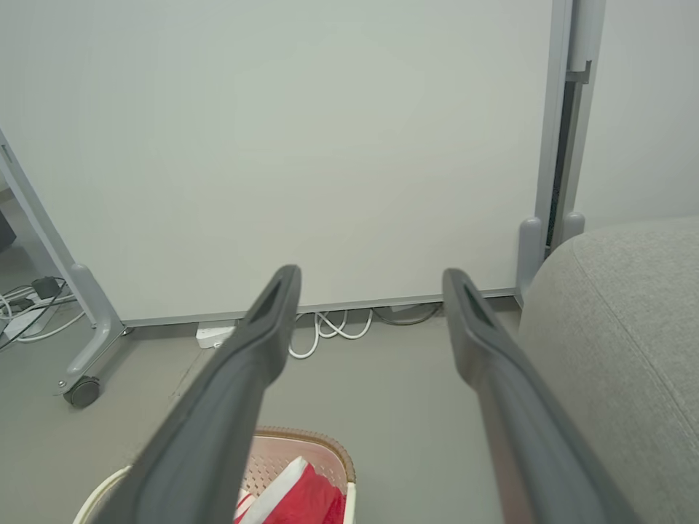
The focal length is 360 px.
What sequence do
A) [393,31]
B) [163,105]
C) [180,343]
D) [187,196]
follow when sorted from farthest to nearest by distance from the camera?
[180,343]
[187,196]
[163,105]
[393,31]

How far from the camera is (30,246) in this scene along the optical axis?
170.7 cm

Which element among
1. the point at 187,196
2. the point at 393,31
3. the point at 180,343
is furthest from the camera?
the point at 180,343

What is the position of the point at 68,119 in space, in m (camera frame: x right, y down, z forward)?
(-0.491, -0.249, 0.634)

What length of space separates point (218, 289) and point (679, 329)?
77.2cm

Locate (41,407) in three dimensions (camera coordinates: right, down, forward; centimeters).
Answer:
(-66.8, 31.5, 78.8)

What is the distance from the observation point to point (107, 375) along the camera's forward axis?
0.842 m

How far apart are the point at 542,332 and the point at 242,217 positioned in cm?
55.5

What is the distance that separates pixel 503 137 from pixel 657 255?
1.100 feet

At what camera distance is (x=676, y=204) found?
60.2 centimetres

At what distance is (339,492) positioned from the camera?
15.57 inches

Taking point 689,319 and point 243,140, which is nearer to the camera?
point 689,319

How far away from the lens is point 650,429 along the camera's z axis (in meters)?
0.214

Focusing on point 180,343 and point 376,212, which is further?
point 180,343

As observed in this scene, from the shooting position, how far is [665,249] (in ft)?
1.034

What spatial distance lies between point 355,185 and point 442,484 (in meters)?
0.501

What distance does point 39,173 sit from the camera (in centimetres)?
69.4

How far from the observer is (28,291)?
120.8cm

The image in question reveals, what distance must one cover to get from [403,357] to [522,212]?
0.371 m

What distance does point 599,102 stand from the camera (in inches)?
21.00

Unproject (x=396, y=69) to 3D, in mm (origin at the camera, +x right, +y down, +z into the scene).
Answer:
(72, -299, 542)

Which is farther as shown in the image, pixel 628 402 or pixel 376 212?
pixel 376 212

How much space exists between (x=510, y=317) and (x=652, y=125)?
1.450ft
